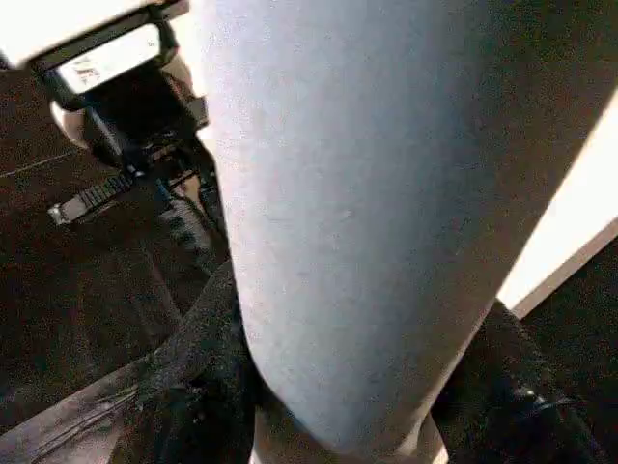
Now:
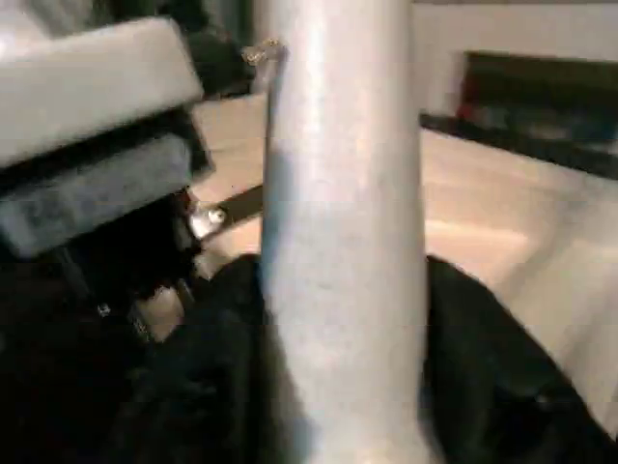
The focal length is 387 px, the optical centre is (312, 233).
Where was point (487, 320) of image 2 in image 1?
on the gripper
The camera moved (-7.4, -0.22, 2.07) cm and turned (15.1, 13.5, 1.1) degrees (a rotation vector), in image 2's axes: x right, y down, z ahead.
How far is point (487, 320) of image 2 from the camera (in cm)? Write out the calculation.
Same point in image 1: it moves with the camera, so can't triangulate
Estimated depth ≈ 7.4 cm
